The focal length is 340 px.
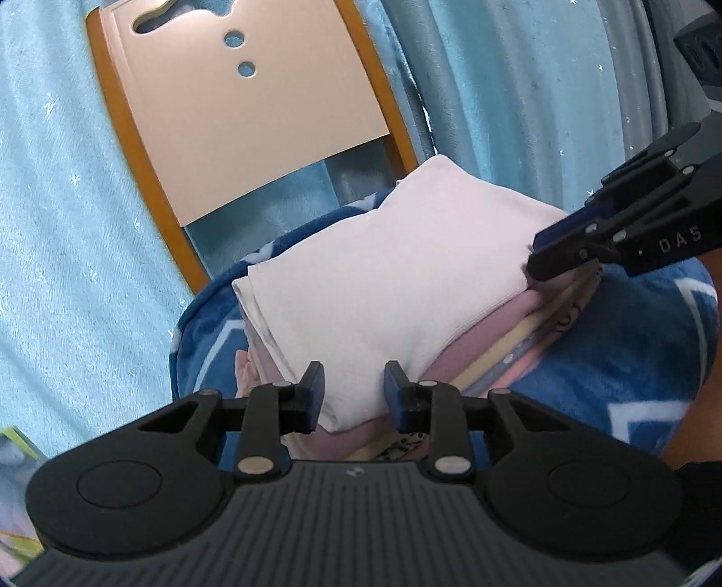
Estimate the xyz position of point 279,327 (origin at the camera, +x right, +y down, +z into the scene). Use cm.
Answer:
(-4.6, 1.9, 19.7)

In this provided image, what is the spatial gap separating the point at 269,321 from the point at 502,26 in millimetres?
564

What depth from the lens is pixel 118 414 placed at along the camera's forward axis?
380 mm

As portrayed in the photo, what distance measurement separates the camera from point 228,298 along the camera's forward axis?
0.393 meters

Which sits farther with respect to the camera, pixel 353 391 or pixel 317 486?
pixel 353 391

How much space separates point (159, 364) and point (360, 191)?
42.2 cm

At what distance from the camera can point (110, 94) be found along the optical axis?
0.298 m

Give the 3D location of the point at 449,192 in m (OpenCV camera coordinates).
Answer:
(0.077, -0.086, 0.266)

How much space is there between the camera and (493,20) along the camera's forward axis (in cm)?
37.7

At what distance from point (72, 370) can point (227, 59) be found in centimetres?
47.3

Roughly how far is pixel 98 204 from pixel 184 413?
1.307 ft

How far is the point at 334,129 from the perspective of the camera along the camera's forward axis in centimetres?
45.6

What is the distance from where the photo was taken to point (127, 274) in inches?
14.69

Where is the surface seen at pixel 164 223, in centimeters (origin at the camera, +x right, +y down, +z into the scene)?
(-25.6, -9.6, 39.2)

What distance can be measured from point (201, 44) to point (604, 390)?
577 millimetres

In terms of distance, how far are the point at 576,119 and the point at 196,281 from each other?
753 millimetres

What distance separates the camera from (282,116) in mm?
421

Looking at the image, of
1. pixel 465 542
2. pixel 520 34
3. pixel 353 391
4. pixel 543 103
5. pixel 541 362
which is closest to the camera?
pixel 465 542

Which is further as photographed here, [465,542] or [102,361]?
[102,361]

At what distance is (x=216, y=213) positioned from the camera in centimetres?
45.9

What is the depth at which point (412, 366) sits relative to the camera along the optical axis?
16.7 centimetres

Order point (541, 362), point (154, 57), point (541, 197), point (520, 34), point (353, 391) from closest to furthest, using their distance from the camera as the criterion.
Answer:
1. point (353, 391)
2. point (541, 362)
3. point (154, 57)
4. point (520, 34)
5. point (541, 197)
